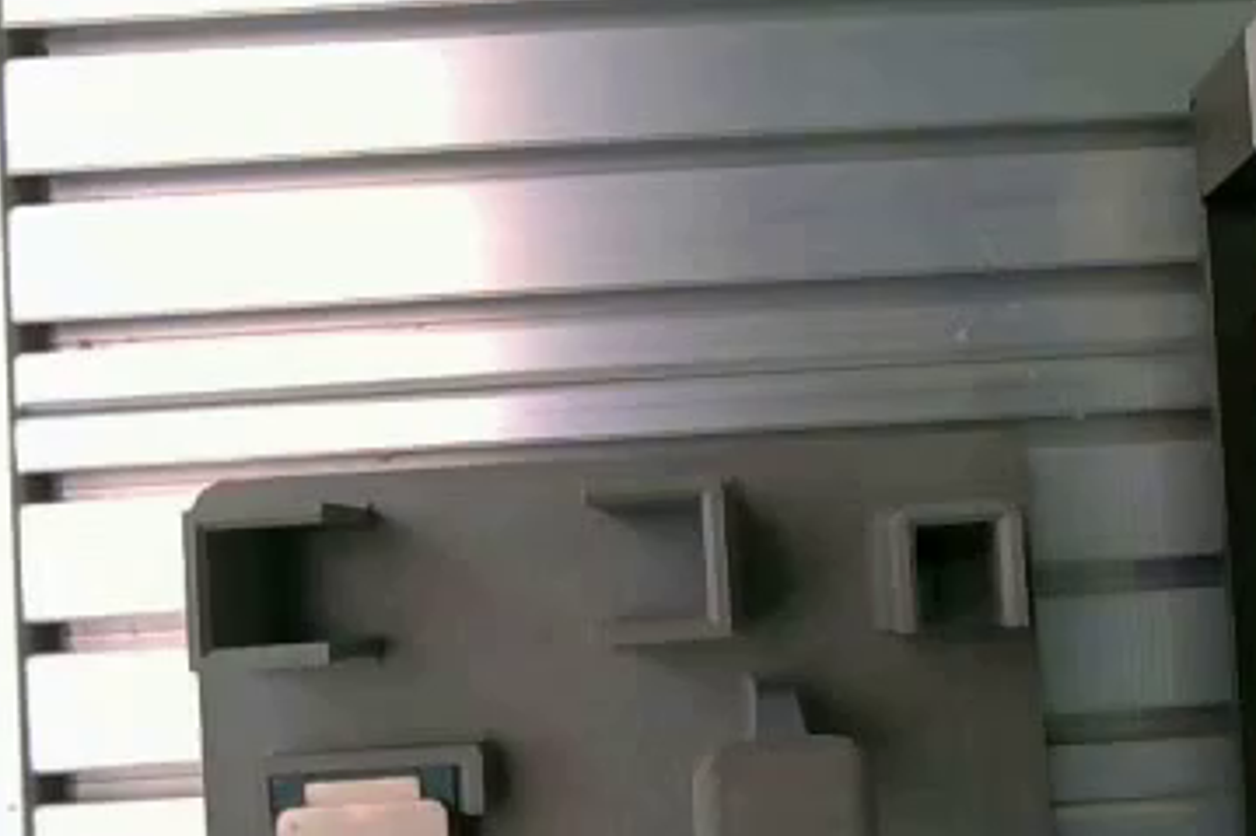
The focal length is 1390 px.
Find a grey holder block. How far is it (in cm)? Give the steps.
Pixel: (949, 557)
Endpoints: (876, 573), (1027, 564)
Size in pixels = sqrt((1027 - 876)^2 + (573 - 564)^2) = 151 px
Physical size ≈ 3.5 cm
Depth = focal length * physical size / size in pixels = 1390 * 3.5 / 151 = 32.2 cm
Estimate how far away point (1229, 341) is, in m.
0.354
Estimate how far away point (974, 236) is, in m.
0.373
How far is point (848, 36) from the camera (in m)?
0.374
